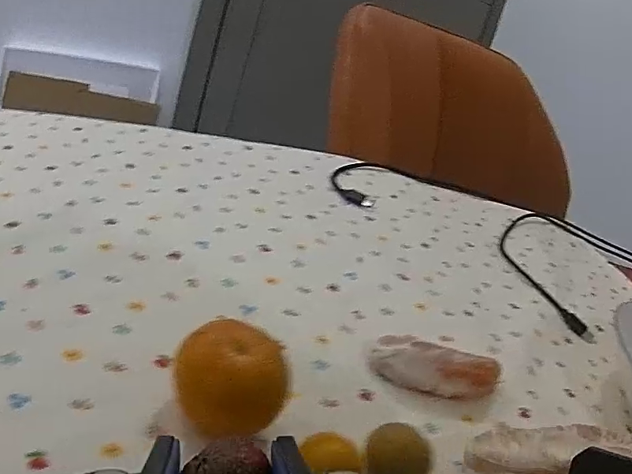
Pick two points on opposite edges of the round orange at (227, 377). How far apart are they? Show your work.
Actual span ~ 4.0 cm
Edge pixels: (173, 383), (288, 371)
Span in the image = sqrt((288 - 173)**2 + (383 - 371)**2) = 116 px
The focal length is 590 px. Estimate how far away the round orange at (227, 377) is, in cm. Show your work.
Depth = focal length * actual span / span in the image = 590 * 4.0 / 116 = 20.3 cm
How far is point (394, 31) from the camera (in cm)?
61.5
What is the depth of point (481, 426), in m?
0.252
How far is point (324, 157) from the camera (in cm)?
51.4
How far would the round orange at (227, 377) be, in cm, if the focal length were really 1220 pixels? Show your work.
Depth = focal length * actual span / span in the image = 1220 * 4.0 / 116 = 42.1 cm
